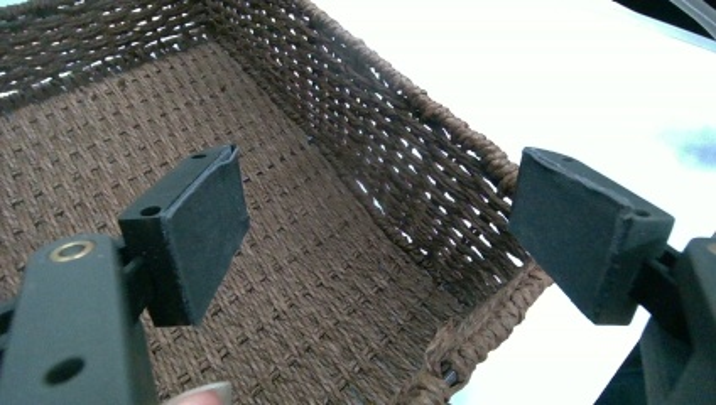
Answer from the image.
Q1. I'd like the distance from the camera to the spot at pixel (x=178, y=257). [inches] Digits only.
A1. 2.9

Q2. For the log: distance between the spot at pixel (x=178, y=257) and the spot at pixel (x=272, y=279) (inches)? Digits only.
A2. 6.9

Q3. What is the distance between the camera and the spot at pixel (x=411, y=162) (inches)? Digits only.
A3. 8.5

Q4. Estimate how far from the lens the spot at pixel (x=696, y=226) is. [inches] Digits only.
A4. 12.3

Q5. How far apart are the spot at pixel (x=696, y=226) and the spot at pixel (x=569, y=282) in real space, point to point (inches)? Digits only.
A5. 13.0

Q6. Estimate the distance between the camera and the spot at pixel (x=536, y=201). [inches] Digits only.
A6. 3.8

